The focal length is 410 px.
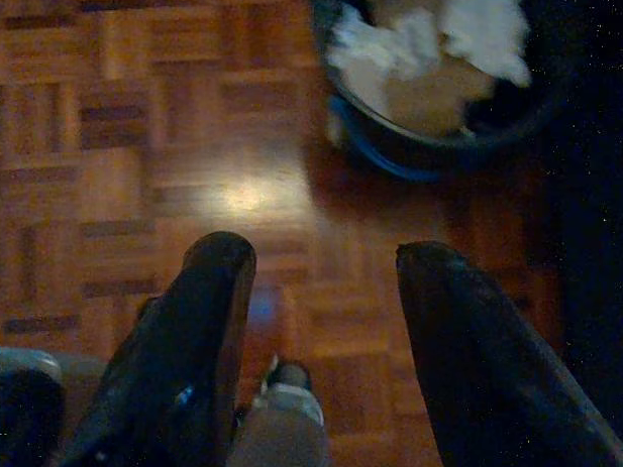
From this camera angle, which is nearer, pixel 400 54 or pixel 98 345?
pixel 400 54

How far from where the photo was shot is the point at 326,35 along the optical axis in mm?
477

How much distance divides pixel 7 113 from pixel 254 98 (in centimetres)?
42.1

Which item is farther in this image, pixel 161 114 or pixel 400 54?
pixel 161 114

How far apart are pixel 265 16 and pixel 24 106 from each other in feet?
1.448

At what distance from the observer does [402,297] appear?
0.344 ft

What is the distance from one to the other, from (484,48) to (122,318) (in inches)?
25.36

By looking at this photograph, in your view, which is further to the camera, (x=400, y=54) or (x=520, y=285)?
(x=520, y=285)

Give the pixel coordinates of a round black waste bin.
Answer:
(445, 143)

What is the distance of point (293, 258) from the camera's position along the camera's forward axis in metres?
0.668

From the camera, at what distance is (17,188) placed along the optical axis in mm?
665

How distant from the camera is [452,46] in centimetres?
45.3

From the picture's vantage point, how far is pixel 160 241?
66.7cm

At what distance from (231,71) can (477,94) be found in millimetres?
424

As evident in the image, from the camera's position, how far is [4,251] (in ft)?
2.152

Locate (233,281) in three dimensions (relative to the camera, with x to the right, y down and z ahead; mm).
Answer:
(-15, 9, 75)

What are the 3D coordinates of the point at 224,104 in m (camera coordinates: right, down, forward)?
(-0.150, -0.222, 0.691)

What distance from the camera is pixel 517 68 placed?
18.10 inches
